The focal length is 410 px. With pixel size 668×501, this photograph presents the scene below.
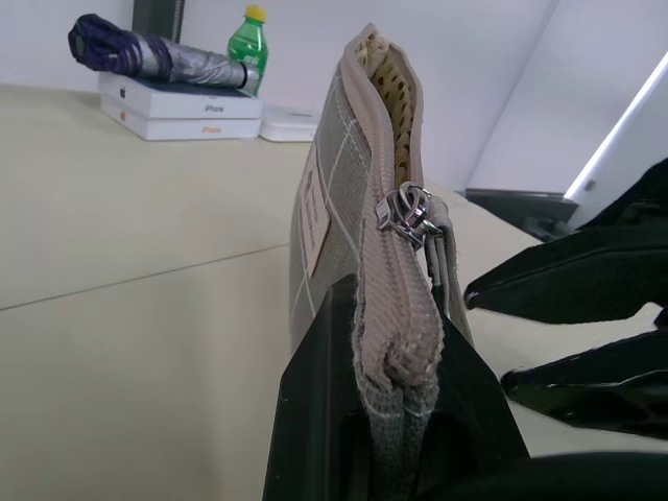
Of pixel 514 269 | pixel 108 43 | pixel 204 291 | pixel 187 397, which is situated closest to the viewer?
pixel 514 269

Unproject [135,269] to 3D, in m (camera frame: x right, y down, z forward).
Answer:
(-0.120, 0.010, 0.252)

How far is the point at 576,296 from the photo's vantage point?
0.114 meters

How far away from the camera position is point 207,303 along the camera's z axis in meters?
0.245

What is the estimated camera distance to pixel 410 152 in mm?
109

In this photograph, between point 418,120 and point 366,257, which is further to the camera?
point 418,120

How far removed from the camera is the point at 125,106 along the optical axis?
43.7cm

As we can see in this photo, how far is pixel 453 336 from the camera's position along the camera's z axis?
0.226 feet

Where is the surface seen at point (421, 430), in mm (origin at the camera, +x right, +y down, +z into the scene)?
(12, 25, 57)

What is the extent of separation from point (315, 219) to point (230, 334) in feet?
0.379

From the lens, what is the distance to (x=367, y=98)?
4.54 inches

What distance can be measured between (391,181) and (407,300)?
39mm

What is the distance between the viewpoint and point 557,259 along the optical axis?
105 millimetres

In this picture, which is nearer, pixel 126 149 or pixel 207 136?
pixel 126 149

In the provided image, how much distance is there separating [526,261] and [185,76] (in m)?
0.472

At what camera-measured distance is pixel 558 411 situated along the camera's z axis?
11.1 cm

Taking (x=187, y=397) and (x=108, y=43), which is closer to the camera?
(x=187, y=397)

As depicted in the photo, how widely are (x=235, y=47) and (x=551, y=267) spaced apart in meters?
0.583

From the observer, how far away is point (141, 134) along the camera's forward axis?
17.17 inches

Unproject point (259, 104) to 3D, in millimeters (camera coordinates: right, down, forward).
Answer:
(-96, -198, 546)

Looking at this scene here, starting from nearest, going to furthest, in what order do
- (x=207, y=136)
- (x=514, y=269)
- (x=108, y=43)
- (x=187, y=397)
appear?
1. (x=514, y=269)
2. (x=187, y=397)
3. (x=108, y=43)
4. (x=207, y=136)

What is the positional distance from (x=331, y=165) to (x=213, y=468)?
4.82 inches
